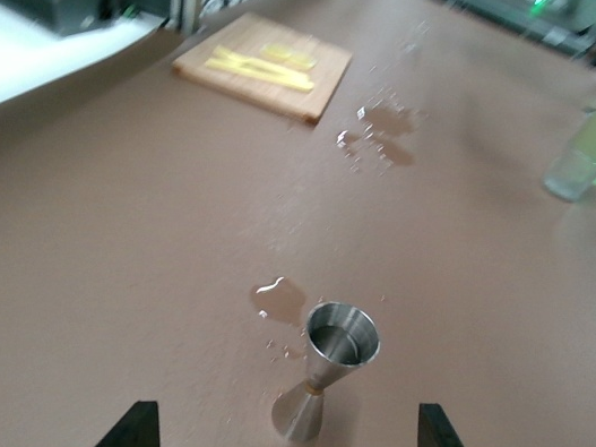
farther from camera: the silver jigger-like cup at (331, 364) or pixel (119, 13)?
Answer:
Pixel (119, 13), it's more distant.
